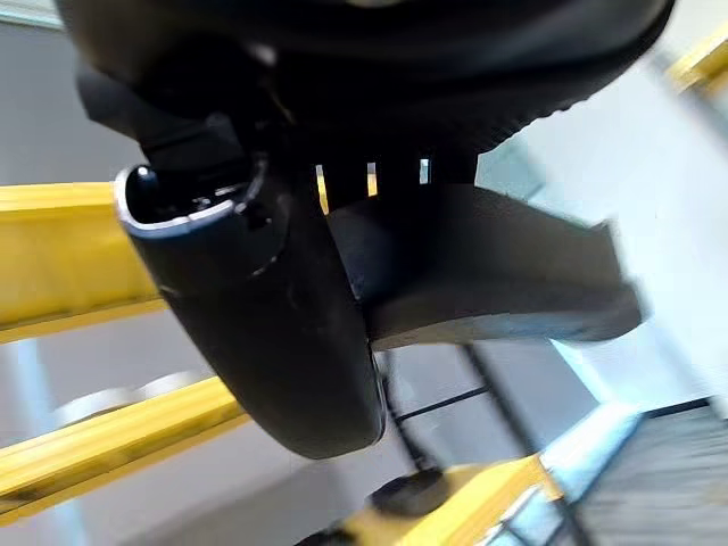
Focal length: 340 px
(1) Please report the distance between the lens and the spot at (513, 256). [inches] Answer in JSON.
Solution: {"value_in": 3.7}
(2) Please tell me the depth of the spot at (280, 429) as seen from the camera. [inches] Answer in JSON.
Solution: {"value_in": 3.2}
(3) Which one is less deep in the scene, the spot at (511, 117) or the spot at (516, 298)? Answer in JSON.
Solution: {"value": "spot at (511, 117)"}
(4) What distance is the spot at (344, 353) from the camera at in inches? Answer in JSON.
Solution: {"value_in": 2.8}
